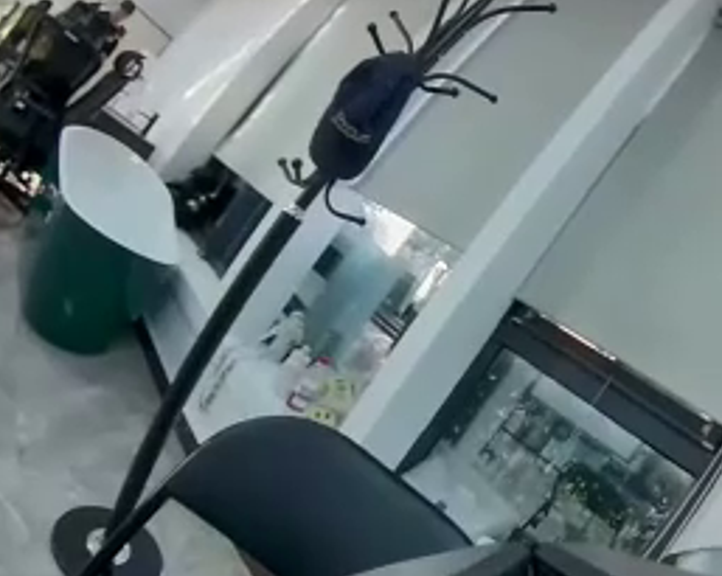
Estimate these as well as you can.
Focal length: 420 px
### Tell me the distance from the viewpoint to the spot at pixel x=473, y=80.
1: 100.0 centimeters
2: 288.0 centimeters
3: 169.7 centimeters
3

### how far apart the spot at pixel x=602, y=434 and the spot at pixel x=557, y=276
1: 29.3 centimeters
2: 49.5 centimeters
2

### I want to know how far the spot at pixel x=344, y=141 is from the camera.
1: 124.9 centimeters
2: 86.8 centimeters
2

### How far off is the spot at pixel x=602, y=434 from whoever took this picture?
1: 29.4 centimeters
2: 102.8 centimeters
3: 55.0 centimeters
2

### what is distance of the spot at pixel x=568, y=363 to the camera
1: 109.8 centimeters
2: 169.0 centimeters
1

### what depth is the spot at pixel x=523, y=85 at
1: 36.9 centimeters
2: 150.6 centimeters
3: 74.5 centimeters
2

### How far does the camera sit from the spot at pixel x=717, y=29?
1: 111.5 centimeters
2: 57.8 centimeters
1

